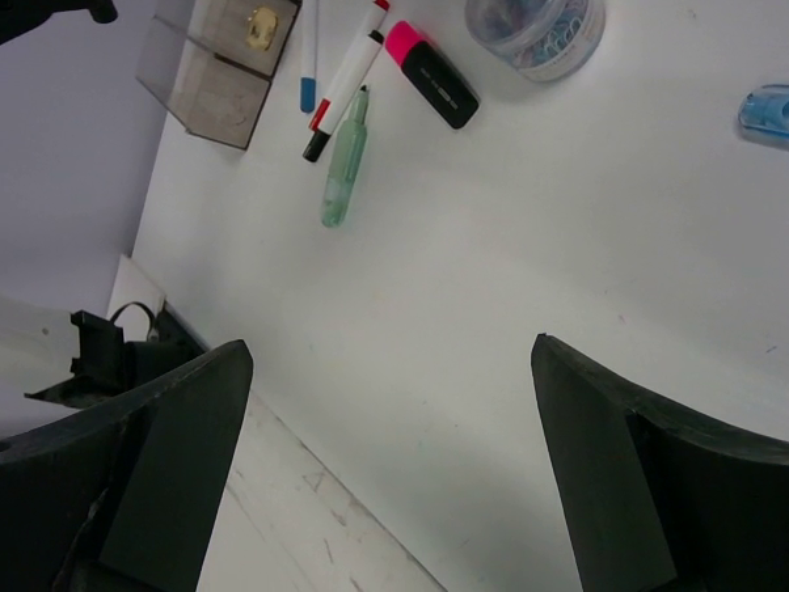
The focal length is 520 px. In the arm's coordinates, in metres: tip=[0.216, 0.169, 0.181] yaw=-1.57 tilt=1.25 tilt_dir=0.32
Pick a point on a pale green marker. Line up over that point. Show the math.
Pale green marker: at (351, 132)
Going straight down, the gripper lands at: (615, 372)
Offset right in the image: about -0.180 m
Offset up in the image: about 0.197 m
Image right, in the arm's axes = (cos(yaw), sin(yaw)) = (cos(-1.57), sin(-1.57)) = (0.001, -1.000)
Image up, in the arm's axes = (-sin(yaw), cos(yaw)) = (1.000, 0.001)
Move = offset right * image right + offset up * image up = -0.180 * (0.001, -1.000) + 0.197 * (1.000, 0.001) = (0.197, 0.180) m
Target = tip + move = (0.216, 0.169) + (0.197, 0.180) = (0.413, 0.349) m
Length of the move = sqrt(0.197^2 + 0.180^2) = 0.267 m
Already lined up (within 0.02 m)? 0.267 >= 0.02, so no
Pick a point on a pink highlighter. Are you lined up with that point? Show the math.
Pink highlighter: at (425, 67)
Going straight down, the gripper lands at: (615, 372)
Offset right in the image: about -0.098 m
Offset up in the image: about 0.213 m
Image right, in the arm's axes = (cos(yaw), sin(yaw)) = (cos(-1.57), sin(-1.57)) = (0.001, -1.000)
Image up, in the arm's axes = (-sin(yaw), cos(yaw)) = (1.000, 0.001)
Move = offset right * image right + offset up * image up = -0.098 * (0.001, -1.000) + 0.213 * (1.000, 0.001) = (0.213, 0.098) m
Target = tip + move = (0.216, 0.169) + (0.213, 0.098) = (0.429, 0.267) m
Length of the move = sqrt(0.213^2 + 0.098^2) = 0.234 m
Lined up (within 0.02 m)? 0.234 >= 0.02, so no
